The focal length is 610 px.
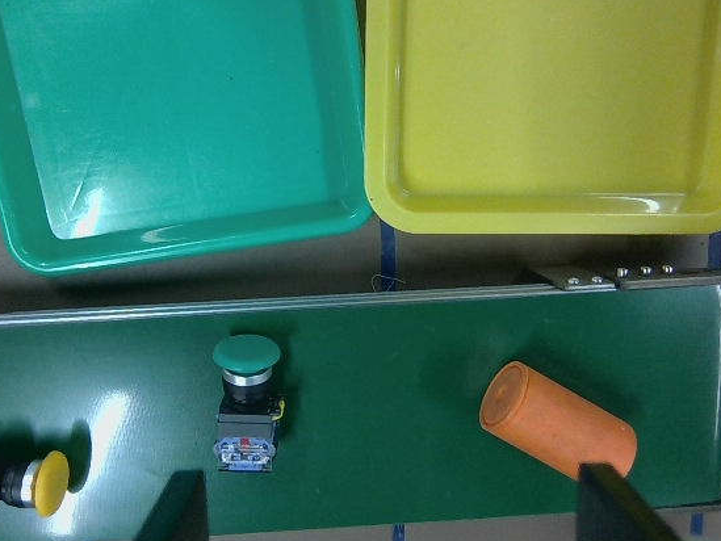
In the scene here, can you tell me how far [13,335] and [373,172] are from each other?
24.2cm

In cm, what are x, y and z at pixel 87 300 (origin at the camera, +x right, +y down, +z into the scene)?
(-19.5, 2.1, 43.2)

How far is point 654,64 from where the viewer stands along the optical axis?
0.41m

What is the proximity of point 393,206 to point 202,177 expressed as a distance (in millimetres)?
132

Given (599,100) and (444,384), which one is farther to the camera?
(599,100)

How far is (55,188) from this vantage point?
410 millimetres

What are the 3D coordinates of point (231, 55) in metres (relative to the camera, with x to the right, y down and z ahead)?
(-0.085, -0.142, 0.399)

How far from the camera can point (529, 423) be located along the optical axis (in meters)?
0.36

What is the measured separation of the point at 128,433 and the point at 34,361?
2.82 inches

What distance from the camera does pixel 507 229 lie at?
1.325ft

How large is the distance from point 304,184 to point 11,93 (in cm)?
20.0

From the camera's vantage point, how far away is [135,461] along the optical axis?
0.38 metres

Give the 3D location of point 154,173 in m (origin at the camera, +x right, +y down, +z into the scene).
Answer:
(-0.141, -0.066, 0.413)

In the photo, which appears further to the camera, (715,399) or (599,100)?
(599,100)

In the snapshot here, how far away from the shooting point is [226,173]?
1.363 ft

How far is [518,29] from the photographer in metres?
0.41

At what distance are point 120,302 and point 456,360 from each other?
9.44 inches

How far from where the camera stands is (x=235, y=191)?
0.42 m

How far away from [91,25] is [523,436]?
37.4 centimetres

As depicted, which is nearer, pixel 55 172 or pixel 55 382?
pixel 55 382

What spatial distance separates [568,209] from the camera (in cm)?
41.1
